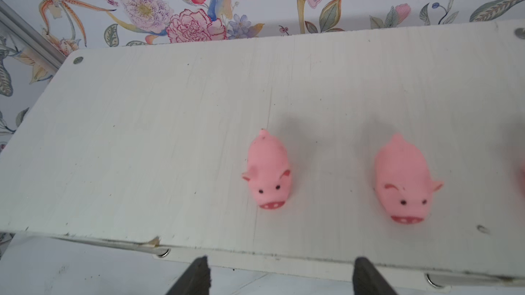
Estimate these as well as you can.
Q1. Please say distance from gripper finger tip until the small pink plastic pig at (267, 174). Reply in plain English.
A1. The fingertips are 2.6 in from the small pink plastic pig at (267, 174).

Q2. Estimate how much forward motion is left before the fingertips draw even with the top board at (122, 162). Reply in plain English.
A2. 4.6 in more.

